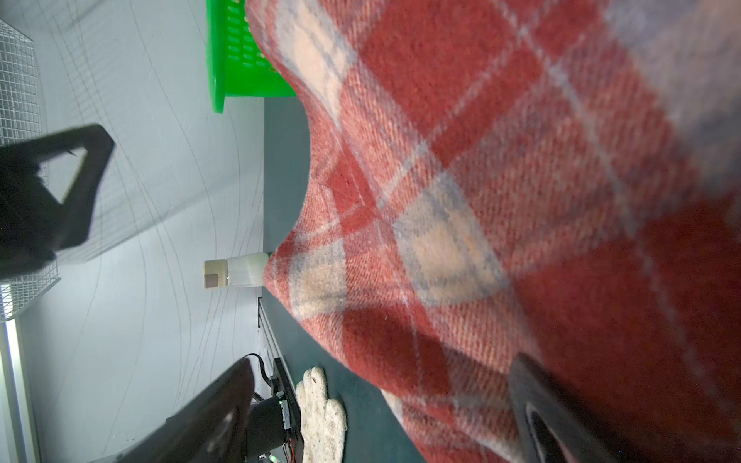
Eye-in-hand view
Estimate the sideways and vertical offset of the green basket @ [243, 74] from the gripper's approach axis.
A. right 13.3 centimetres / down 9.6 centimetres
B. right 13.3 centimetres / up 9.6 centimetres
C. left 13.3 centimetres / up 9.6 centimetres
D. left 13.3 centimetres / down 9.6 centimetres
C. left 13.3 centimetres / up 9.6 centimetres
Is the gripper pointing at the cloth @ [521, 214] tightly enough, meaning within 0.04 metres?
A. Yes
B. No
B. No
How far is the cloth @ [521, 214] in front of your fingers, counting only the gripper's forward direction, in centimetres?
1.0 centimetres.
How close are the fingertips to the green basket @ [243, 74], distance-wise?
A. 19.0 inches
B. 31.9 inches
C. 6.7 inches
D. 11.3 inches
D. 11.3 inches
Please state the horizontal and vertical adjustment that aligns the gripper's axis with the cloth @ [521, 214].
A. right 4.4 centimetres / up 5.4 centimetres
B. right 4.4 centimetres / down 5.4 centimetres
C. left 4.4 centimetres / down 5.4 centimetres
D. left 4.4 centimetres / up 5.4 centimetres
A. right 4.4 centimetres / up 5.4 centimetres
